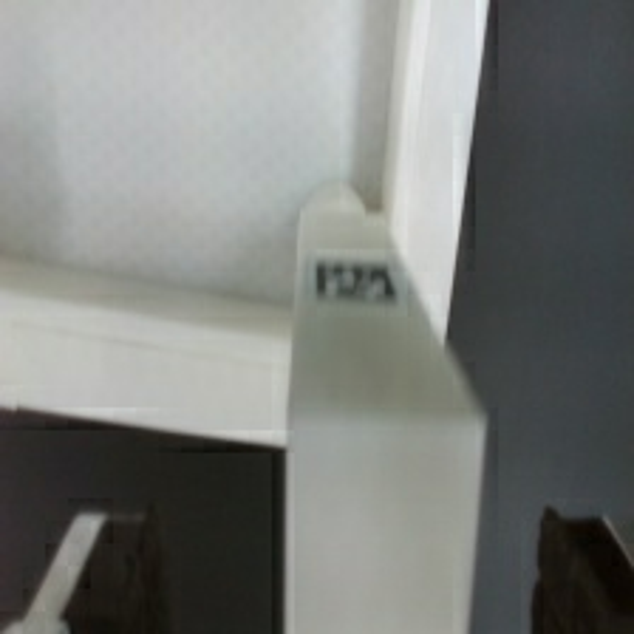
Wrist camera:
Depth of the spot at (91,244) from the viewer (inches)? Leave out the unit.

7.8

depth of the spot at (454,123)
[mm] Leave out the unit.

170

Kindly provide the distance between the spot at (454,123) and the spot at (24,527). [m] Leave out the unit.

0.232

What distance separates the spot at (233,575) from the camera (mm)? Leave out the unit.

237

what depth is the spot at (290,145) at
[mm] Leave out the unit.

194

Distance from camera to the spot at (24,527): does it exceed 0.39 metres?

no

